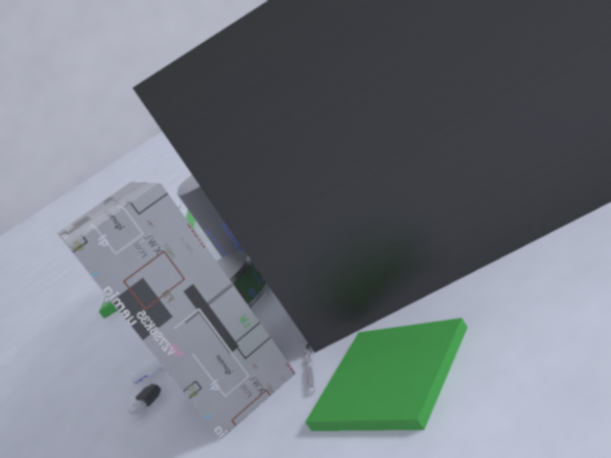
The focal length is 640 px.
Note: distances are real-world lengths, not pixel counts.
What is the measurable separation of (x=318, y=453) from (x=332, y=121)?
0.198m

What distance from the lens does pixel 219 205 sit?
41.9 cm

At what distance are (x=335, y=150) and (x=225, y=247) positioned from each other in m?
0.309

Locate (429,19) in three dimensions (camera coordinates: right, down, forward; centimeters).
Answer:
(7.3, -12.3, 37.6)

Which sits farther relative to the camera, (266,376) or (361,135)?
(266,376)

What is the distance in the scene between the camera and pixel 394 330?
411 millimetres

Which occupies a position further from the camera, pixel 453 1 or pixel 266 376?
pixel 266 376

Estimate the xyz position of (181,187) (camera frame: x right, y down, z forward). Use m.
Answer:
(-0.132, -0.044, 0.681)

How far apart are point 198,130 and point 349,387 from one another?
184 millimetres

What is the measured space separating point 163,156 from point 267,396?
69.84 inches

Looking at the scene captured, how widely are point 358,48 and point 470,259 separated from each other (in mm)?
159

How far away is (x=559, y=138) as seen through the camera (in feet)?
1.315

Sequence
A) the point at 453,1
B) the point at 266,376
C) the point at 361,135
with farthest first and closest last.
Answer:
the point at 266,376 > the point at 361,135 > the point at 453,1

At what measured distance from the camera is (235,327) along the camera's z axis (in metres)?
0.427

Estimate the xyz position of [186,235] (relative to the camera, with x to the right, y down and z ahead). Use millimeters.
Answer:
(-76, 4, 408)

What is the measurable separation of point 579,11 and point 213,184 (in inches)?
9.61

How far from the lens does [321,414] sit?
37.7 cm

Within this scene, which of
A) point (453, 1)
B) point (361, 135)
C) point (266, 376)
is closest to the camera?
point (453, 1)

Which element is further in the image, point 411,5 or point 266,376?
point 266,376

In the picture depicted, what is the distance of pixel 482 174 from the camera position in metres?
0.410

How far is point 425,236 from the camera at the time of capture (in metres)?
0.426

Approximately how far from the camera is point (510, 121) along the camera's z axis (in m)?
0.397

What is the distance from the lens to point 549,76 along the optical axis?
0.387 metres
